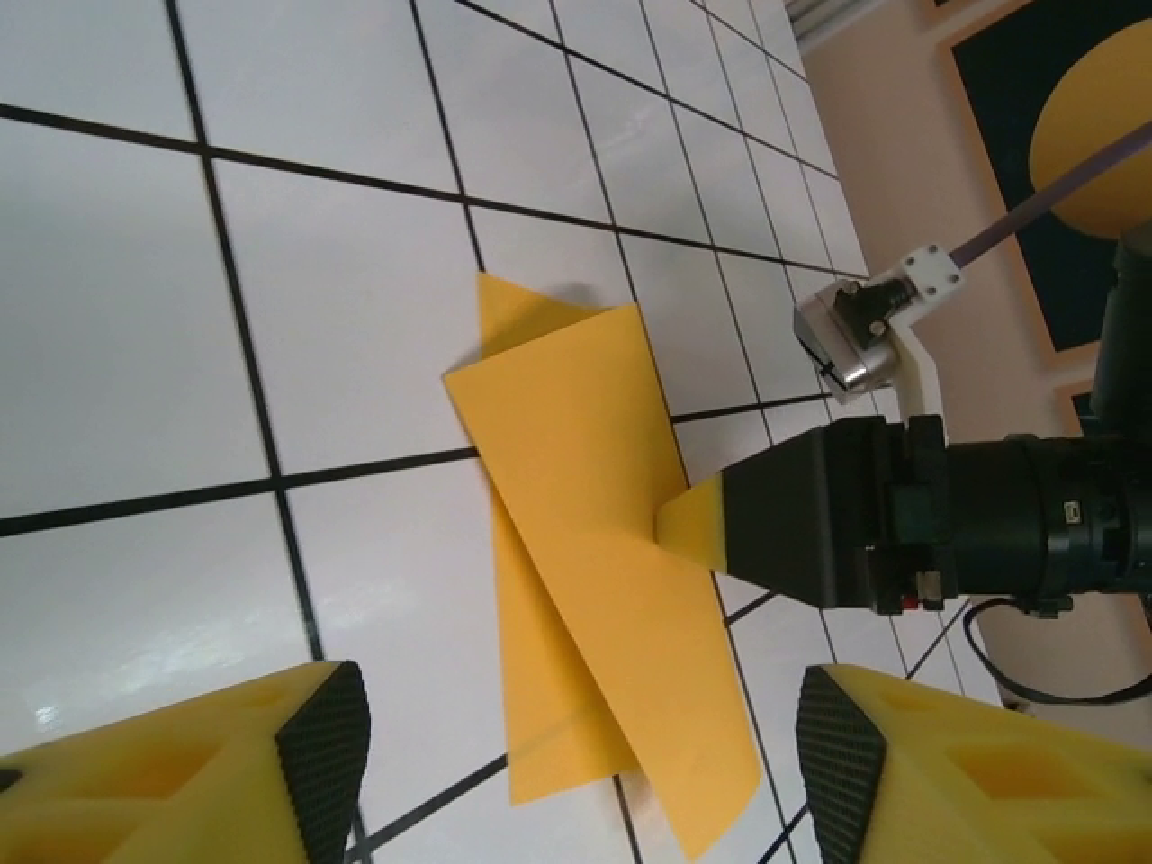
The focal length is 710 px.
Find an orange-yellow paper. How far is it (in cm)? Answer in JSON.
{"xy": [562, 413], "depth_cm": 26.9}
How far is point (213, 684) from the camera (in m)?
0.171
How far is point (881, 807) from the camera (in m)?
0.070
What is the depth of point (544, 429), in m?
0.263
